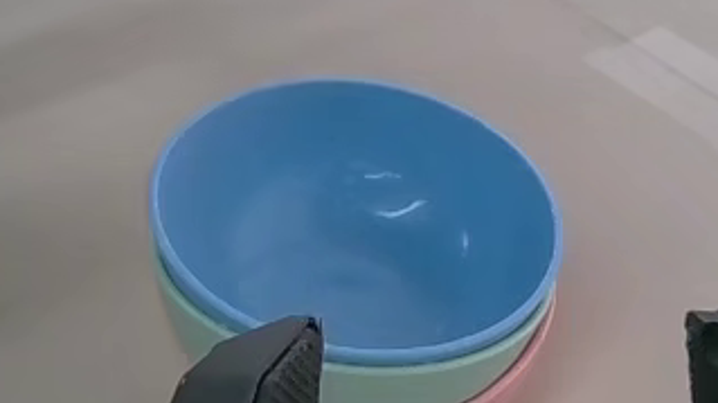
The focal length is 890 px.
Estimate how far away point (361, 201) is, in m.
0.340
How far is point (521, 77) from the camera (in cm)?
48.2
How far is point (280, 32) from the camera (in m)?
0.515
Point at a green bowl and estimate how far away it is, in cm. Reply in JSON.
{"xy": [363, 397], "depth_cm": 25.4}
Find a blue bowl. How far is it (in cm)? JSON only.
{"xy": [359, 206], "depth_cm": 34.0}
